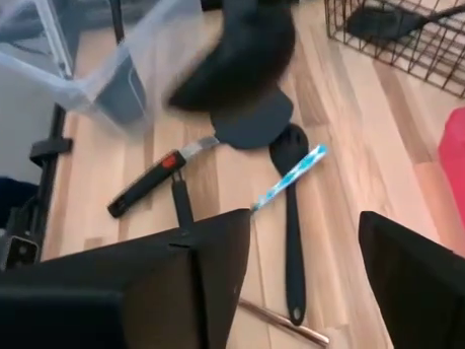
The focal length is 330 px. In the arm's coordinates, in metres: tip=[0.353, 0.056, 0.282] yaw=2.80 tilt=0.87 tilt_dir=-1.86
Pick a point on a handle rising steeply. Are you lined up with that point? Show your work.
Handle rising steeply: at (296, 277)
Where the gripper would land if lowered vertically: (299, 311)
Offset right in the image ≈ -0.002 m
Offset up in the image ≈ 0.036 m
Image right, in the arm's axes = (cos(yaw), sin(yaw)) = (cos(2.80), sin(2.80)) = (-0.942, 0.335)
Image up, in the arm's axes = (-sin(yaw), cos(yaw)) = (-0.335, -0.942)
Move = offset right × image right + offset up × image up = -0.002 × (-0.942, 0.335) + 0.036 × (-0.335, -0.942) = (-0.010, -0.035) m
Goal = tip + move = (0.353, 0.056) + (-0.010, -0.035) = (0.343, 0.021) m
Distance to move = √((-0.010)² + (-0.035)²) = 0.036 m
Lined up (within 0.02 m)? 0.036 ≥ 0.02, so no
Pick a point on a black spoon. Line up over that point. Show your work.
Black spoon: at (289, 147)
Where the gripper would land if lowered vertically: (299, 311)
Offset right in the image ≈ -0.008 m
Offset up in the image ≈ 0.205 m
Image right, in the arm's axes = (cos(yaw), sin(yaw)) = (cos(2.80), sin(2.80)) = (-0.942, 0.335)
Image up, in the arm's axes = (-sin(yaw), cos(yaw)) = (-0.335, -0.942)
Move = offset right × image right + offset up × image up = -0.008 × (-0.942, 0.335) + 0.205 × (-0.335, -0.942) = (-0.061, -0.196) m
Goal = tip + move = (0.353, 0.056) + (-0.061, -0.196) = (0.292, -0.140) m
Distance to move = √((-0.061)² + (-0.196)²) = 0.205 m
Already lined up (within 0.02 m)? 0.205 ≥ 0.02, so no
